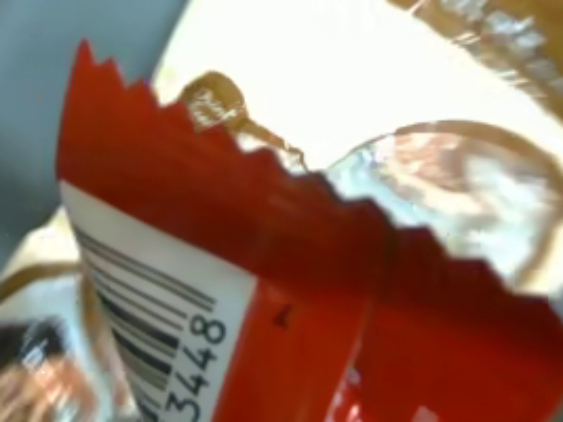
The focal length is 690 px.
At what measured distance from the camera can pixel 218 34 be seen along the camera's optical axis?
0.201 meters

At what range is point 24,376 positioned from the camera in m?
0.195

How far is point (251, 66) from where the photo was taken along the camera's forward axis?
0.201 m

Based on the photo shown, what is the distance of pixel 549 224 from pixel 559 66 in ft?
0.157

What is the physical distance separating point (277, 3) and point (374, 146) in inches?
2.02

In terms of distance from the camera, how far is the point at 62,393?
0.651 ft

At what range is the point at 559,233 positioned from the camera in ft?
0.704

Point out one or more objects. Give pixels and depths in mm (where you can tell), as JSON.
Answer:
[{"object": "red foil packet", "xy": [332, 376]}, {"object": "white-and-brown pouch", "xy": [416, 15], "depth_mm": 196}]

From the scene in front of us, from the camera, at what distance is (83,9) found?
208mm

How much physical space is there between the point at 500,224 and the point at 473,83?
0.044m

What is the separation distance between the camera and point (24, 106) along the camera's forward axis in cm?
21.4

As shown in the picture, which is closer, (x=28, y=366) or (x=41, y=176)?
(x=28, y=366)

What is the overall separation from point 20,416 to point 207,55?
11.8 cm

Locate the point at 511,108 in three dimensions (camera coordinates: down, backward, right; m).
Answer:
(-0.030, -0.204, 0.068)

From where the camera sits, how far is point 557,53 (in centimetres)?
20.1

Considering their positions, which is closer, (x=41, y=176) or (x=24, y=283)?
(x=24, y=283)

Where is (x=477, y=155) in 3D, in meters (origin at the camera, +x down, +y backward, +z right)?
(-0.017, -0.207, 0.058)
